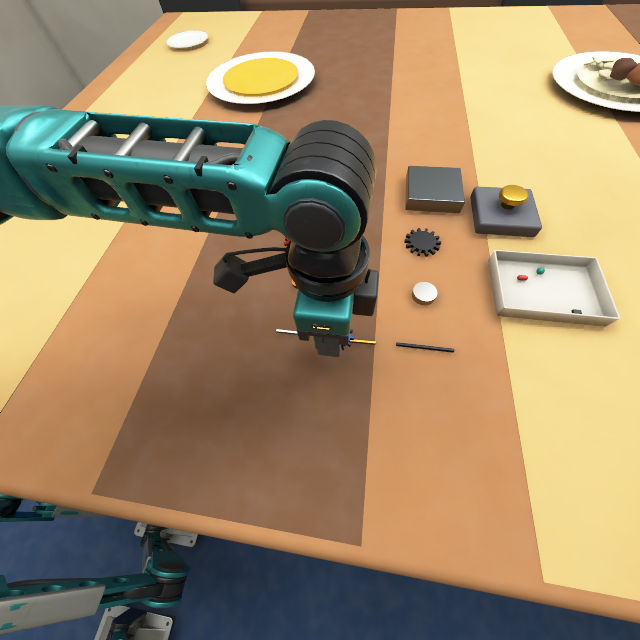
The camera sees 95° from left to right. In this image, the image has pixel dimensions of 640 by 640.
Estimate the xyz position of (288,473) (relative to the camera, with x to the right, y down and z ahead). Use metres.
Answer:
(-0.037, 0.183, 0.348)

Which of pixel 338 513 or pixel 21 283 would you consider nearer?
pixel 338 513

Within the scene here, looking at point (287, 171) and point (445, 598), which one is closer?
point (287, 171)

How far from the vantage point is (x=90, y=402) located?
0.403 meters

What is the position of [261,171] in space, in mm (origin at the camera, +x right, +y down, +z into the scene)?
(-34, -86, 169)

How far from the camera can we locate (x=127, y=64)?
0.936 m

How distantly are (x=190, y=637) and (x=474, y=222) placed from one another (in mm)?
1289

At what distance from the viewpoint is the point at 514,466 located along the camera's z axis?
340 mm

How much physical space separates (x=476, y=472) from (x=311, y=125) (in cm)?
38.4

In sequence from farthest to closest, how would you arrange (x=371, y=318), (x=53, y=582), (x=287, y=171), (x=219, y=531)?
1. (x=53, y=582)
2. (x=371, y=318)
3. (x=219, y=531)
4. (x=287, y=171)

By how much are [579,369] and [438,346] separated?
0.594 ft

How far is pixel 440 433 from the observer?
1.185 feet

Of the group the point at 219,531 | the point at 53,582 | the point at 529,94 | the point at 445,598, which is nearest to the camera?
the point at 219,531

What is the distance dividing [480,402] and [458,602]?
2.819ft

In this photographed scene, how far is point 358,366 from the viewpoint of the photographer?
0.407 meters

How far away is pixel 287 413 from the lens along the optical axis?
381 millimetres

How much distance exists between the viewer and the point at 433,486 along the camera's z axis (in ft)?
1.098

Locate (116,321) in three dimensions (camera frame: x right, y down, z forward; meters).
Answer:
(-0.324, 0.002, 0.465)

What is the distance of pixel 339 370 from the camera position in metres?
0.406

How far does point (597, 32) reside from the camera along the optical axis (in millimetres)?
875

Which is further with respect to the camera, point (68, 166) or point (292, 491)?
point (292, 491)

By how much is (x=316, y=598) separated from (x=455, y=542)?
811 millimetres

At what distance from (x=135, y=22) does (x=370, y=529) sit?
3.172 metres
